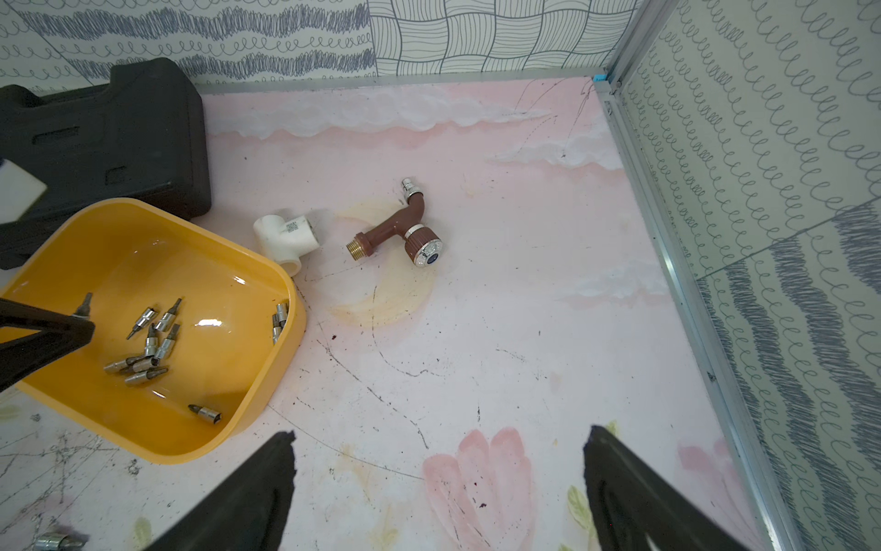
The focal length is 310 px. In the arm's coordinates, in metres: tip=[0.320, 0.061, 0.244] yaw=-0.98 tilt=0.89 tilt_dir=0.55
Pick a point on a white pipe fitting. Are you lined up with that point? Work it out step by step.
White pipe fitting: at (289, 242)
Where the gripper would land if it went straight down: (426, 427)
Error right in the image ≈ -0.150 m
Error up in the image ≈ 0.166 m
Image right, in the arm's axes = (cos(yaw), sin(yaw)) = (cos(-0.98), sin(-0.98)) = (0.557, -0.830)
Image up, in the arm's axes = (-sin(yaw), cos(yaw)) = (0.830, 0.557)
Move = error right * image right + error up * image up = -0.150 * (0.557, -0.830) + 0.166 * (0.830, 0.557) = (0.054, 0.217) m
New position = tip + move = (0.320, 0.061) + (0.054, 0.217) = (0.374, 0.278) m
Length of the move = sqrt(0.054^2 + 0.217^2) = 0.224 m
Lined up (within 0.02 m)? 0.224 >= 0.02, so no
